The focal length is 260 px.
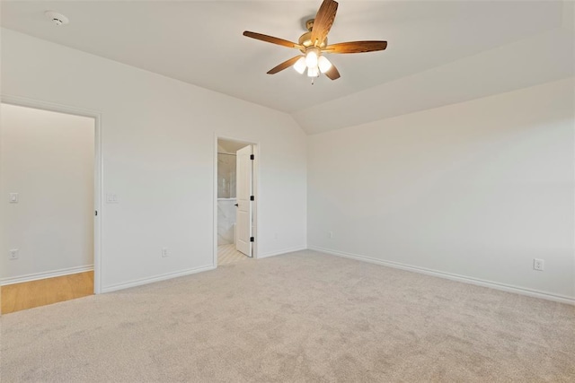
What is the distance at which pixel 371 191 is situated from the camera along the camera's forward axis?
4.43m

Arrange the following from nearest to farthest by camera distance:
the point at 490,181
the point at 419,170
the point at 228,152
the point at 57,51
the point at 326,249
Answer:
the point at 57,51
the point at 490,181
the point at 419,170
the point at 326,249
the point at 228,152

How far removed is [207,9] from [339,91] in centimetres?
229

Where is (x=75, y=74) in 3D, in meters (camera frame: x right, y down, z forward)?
(-2.32, -1.28, 2.84)

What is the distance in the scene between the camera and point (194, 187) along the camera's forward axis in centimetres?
379

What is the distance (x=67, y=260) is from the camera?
371 cm

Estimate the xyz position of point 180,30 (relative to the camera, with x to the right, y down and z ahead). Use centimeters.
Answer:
(-101, -153, 244)

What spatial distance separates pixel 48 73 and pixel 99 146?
826 millimetres

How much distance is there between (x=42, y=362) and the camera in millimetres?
1769

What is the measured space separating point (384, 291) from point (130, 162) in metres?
3.47

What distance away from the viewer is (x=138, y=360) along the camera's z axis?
1.80 m

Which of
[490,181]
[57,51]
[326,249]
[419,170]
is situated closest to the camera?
[57,51]

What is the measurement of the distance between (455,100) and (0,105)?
5810 millimetres

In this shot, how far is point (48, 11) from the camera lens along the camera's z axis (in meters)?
2.21

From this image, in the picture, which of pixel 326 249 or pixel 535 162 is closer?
pixel 535 162

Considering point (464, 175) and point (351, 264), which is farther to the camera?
point (351, 264)

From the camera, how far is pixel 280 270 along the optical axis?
3895 millimetres

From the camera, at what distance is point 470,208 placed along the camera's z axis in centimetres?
342

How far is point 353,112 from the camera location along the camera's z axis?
14.3 ft

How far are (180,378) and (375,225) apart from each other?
3.55 metres

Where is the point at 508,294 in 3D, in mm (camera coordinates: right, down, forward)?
(2570, 1204, 3010)

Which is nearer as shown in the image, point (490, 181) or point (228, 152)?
point (490, 181)

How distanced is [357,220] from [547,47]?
3131 millimetres
